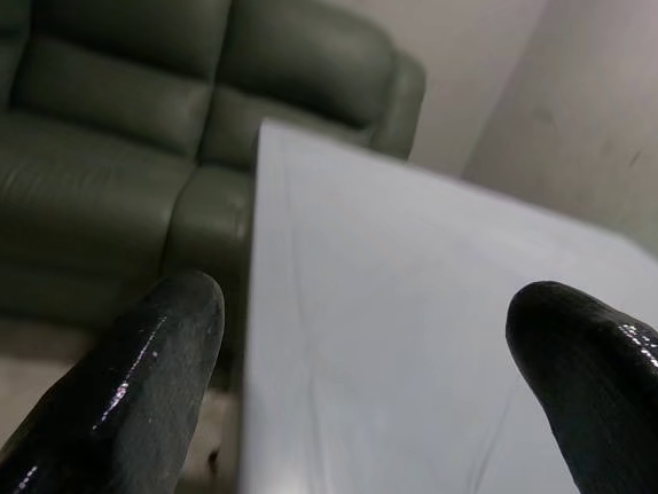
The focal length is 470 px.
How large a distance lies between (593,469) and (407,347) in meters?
0.223

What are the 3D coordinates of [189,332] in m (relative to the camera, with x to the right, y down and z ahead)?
(-0.024, 0.015, 0.080)

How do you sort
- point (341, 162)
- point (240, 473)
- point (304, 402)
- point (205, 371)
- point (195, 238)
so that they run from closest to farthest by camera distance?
point (205, 371), point (240, 473), point (304, 402), point (341, 162), point (195, 238)

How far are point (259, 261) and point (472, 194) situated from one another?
525 mm

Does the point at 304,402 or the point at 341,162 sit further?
the point at 341,162

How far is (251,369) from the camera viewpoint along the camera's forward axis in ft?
0.743

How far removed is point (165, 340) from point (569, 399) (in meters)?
0.068

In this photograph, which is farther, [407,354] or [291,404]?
[407,354]

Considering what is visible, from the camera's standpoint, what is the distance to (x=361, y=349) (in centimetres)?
27.5

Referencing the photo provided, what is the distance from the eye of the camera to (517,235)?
653 mm

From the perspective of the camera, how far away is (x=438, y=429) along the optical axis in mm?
234

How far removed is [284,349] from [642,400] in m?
0.202

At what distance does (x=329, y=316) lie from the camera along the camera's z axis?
294mm

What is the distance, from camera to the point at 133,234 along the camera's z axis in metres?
0.890

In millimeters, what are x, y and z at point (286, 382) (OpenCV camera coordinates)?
(-21, 66, 227)

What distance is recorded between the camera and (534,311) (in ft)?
0.303

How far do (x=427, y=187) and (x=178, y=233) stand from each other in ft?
1.598

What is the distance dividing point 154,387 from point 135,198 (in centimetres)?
91.9

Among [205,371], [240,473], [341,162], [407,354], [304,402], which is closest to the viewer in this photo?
[205,371]

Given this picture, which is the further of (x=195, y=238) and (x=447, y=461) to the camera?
(x=195, y=238)

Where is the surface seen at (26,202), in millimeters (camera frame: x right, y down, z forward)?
(-549, -81, 850)

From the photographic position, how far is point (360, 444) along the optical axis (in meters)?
0.208

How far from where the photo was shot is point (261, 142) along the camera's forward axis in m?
0.605
